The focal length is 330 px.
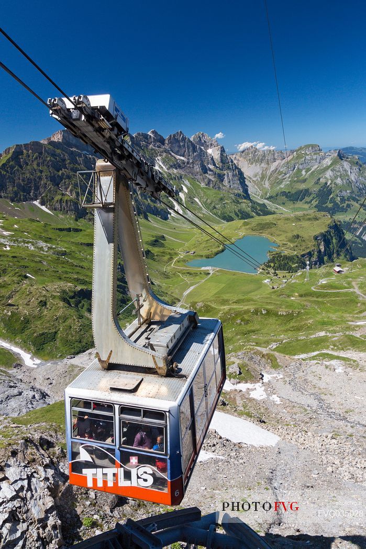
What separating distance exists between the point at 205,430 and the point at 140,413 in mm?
3759

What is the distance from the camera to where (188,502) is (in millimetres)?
19016

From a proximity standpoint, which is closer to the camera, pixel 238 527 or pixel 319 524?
pixel 238 527

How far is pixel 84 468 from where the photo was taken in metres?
11.0

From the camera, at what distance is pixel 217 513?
12.7 m

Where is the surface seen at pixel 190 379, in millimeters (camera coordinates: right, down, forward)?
(246, 3535, 11078)

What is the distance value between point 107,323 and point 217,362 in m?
5.88

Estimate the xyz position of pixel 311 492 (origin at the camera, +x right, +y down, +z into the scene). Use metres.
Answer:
(7.53, 12.78, 19.33)

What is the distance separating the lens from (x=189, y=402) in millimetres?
10852

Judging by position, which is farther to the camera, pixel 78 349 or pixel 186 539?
pixel 78 349

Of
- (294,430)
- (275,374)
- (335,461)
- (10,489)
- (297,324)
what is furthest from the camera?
(297,324)

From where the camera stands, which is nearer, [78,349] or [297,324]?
[297,324]

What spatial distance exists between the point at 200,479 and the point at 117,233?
17.4 m

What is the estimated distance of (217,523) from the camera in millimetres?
12328

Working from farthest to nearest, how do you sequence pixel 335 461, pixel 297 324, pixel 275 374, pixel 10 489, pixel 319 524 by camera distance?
pixel 297 324
pixel 275 374
pixel 335 461
pixel 319 524
pixel 10 489

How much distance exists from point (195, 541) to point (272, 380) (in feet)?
96.1

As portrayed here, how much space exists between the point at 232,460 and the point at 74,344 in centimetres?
6360

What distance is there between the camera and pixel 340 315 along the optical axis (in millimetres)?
69188

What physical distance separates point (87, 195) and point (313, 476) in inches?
847

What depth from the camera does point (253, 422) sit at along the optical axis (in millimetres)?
29578

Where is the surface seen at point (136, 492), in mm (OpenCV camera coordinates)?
(-1459, 6921, 10469)

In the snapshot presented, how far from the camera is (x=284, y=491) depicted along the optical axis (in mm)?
19562

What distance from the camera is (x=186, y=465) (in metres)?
10.6
